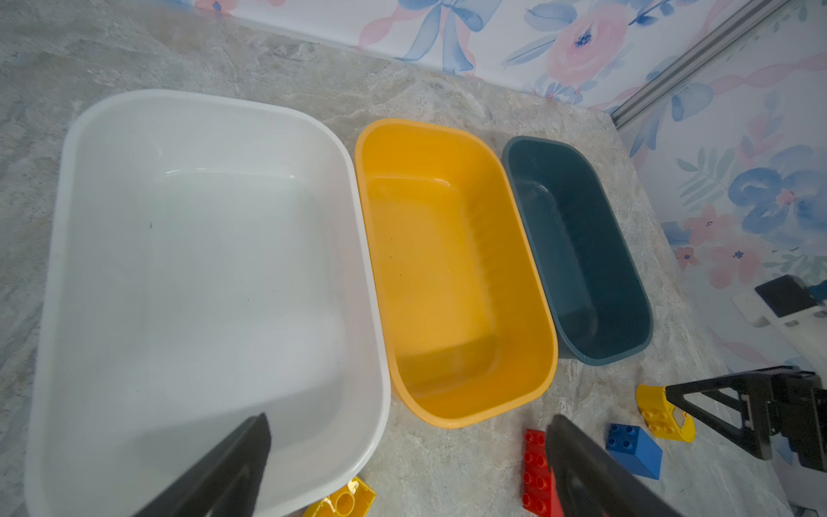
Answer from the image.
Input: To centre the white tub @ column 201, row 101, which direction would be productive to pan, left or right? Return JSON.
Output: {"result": "left"}
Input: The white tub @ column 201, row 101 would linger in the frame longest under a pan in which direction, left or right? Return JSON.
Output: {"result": "left"}
